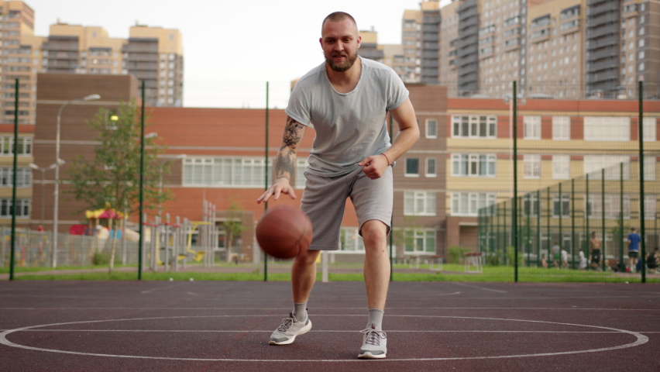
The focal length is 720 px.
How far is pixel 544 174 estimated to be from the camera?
27.6 metres

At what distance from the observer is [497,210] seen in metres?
26.8

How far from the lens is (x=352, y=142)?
461 cm

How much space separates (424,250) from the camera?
22562 mm

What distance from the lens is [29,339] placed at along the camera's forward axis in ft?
17.2

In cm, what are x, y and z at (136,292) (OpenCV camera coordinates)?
(-303, 167, 1128)

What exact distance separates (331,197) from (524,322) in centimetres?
270

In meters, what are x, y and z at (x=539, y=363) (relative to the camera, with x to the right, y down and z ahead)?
(1.12, 0.95, 3.86)

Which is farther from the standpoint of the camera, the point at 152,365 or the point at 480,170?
the point at 480,170

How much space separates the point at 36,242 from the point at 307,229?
23.9 meters

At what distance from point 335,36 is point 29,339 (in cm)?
316

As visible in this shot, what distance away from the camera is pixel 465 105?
43.4 m

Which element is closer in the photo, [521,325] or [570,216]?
[521,325]

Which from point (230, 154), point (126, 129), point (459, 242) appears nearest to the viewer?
point (126, 129)

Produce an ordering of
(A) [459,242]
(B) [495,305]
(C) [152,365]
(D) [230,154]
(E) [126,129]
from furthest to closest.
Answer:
(D) [230,154] → (A) [459,242] → (E) [126,129] → (B) [495,305] → (C) [152,365]

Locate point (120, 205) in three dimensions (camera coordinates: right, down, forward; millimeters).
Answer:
(-5176, 488, 17766)

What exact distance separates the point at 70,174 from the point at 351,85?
51.4ft

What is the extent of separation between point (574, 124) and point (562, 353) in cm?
1676

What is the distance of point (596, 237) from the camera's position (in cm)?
2120

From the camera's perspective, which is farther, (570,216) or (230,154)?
(230,154)

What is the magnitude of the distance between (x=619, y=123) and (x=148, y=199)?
38.4 feet

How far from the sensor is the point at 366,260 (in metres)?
4.48

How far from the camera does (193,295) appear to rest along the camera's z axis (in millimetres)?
10656
